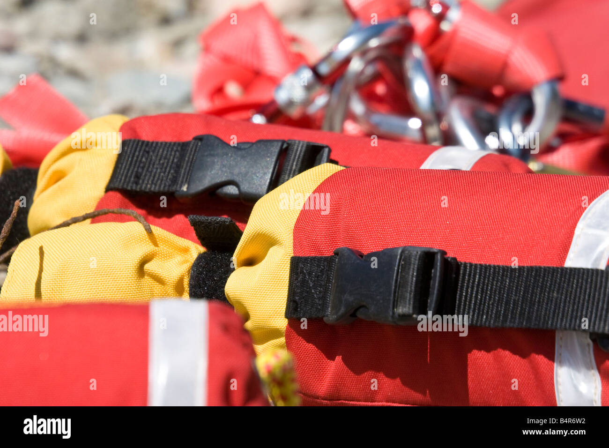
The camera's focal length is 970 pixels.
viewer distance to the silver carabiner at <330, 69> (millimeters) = 557
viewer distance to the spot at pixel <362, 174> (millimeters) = 390
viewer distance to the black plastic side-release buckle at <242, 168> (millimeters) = 417
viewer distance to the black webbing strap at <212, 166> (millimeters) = 420
